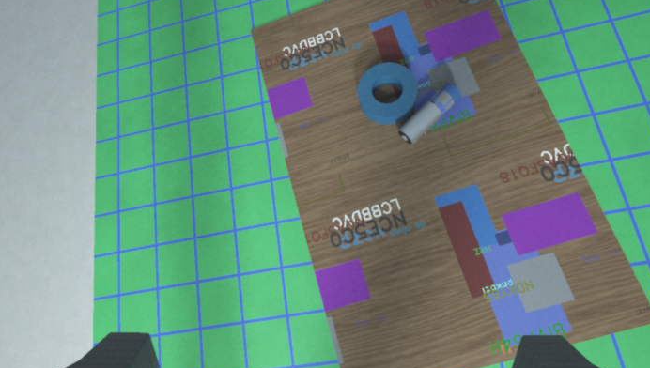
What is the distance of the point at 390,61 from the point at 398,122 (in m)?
0.074

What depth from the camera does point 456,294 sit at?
0.300 metres

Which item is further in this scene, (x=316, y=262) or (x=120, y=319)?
(x=120, y=319)

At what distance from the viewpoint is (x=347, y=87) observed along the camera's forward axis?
14.46 inches

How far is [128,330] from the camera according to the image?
36.2 cm

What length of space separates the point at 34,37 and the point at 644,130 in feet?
7.878

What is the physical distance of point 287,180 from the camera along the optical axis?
361 mm

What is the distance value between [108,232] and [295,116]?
0.846 ft

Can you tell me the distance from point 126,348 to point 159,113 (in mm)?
397

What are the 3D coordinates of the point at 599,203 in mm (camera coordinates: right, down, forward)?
(256, 18, 293)

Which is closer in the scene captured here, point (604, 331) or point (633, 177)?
point (604, 331)

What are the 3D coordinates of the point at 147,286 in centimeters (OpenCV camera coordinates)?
(-19.5, 11.3, 36.9)

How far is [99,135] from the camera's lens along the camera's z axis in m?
0.426

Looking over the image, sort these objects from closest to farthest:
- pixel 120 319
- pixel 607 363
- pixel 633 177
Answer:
1. pixel 607 363
2. pixel 633 177
3. pixel 120 319

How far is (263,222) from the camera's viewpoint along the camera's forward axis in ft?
1.171

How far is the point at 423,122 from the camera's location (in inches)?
12.61

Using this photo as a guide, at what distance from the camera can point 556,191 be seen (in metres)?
0.300
